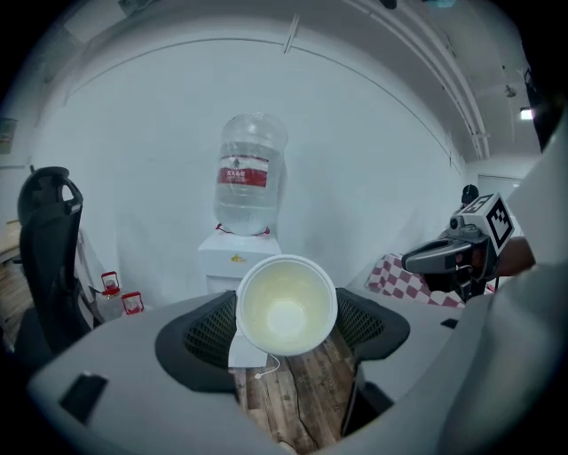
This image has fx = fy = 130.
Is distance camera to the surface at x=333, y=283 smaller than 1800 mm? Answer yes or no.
Yes
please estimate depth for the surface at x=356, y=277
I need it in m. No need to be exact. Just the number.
0.96
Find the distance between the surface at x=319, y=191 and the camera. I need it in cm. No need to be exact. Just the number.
75
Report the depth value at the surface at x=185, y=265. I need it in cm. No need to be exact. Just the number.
64
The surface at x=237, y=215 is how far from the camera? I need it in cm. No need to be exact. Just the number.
45
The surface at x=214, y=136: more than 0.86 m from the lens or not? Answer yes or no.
No
